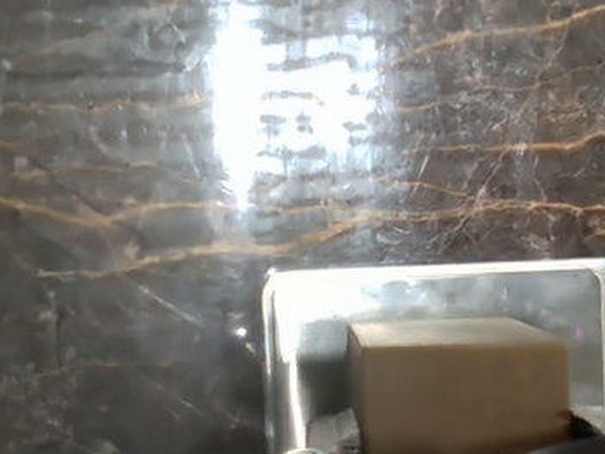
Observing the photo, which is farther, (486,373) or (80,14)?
(80,14)

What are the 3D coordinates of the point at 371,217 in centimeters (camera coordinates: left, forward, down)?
(-2.2, 24.8, -0.3)

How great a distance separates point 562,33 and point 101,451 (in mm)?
196

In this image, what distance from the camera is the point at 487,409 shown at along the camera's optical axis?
0.561 feet

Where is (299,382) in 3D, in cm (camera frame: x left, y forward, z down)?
(0.1, 24.2, 4.8)

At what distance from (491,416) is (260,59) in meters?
0.13

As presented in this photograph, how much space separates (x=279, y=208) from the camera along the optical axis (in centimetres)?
24.7

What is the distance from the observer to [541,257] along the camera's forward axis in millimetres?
251

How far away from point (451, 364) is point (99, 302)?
121 millimetres

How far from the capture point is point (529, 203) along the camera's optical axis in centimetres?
25.0

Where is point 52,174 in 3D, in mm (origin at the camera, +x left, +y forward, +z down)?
(77, 244, -16)

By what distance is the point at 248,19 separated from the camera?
0.25 metres

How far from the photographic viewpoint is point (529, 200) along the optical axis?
250 mm

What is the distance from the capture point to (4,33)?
243mm

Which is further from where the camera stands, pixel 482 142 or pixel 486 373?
pixel 482 142

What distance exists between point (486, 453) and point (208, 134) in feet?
0.42

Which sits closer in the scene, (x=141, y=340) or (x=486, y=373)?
(x=486, y=373)

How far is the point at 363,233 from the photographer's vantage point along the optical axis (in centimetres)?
24.8

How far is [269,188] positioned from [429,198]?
5.1 centimetres

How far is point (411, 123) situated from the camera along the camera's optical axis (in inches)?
9.79

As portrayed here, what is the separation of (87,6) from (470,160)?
12.8 centimetres
